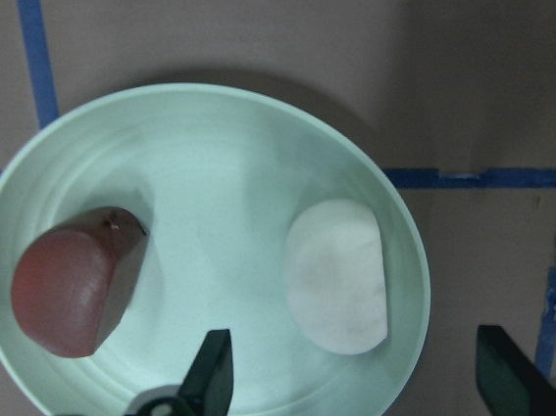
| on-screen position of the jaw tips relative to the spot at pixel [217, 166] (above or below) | below |
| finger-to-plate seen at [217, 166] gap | 9.8 cm |
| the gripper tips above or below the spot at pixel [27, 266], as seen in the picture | below |
